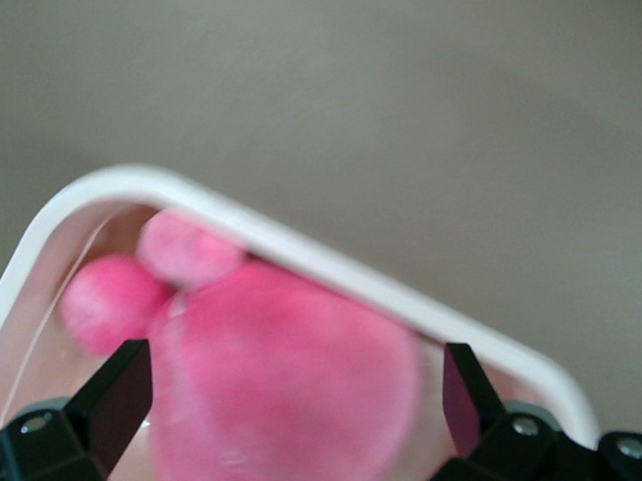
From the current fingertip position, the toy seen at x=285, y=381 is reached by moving 1.5cm left, 6.4cm down and 9.8cm forward.
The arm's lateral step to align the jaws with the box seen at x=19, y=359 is 17.1cm left.
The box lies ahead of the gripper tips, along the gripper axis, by 11.6cm.
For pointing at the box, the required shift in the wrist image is down.
